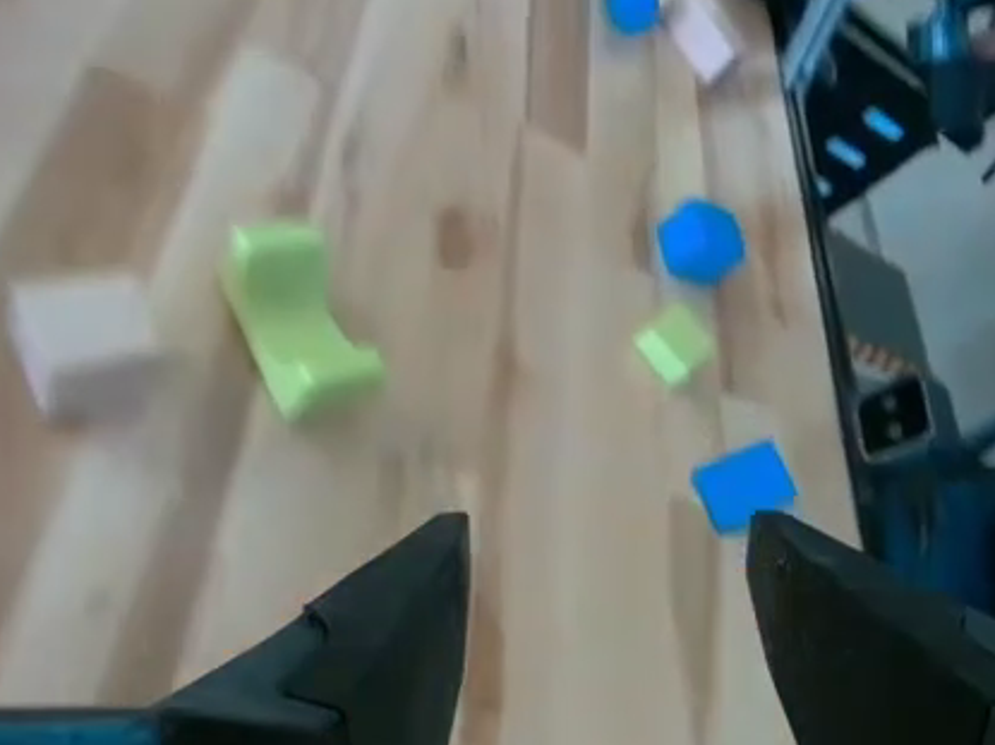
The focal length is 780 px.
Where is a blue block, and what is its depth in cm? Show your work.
Location: (744, 485)
Edges: (706, 506), (784, 470)
Apparent span = √((784 - 706)² + (506 - 470)²) = 86 px
True span ≈ 3.9 cm
Depth = focal length × true span / apparent span = 780 × 3.9 / 86 = 35.4 cm
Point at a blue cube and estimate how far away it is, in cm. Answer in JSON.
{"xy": [626, 17], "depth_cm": 49.2}
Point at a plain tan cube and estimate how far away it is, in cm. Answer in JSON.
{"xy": [77, 317], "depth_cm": 23.5}
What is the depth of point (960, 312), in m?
2.70
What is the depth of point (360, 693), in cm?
6.1
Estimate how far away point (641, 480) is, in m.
0.34
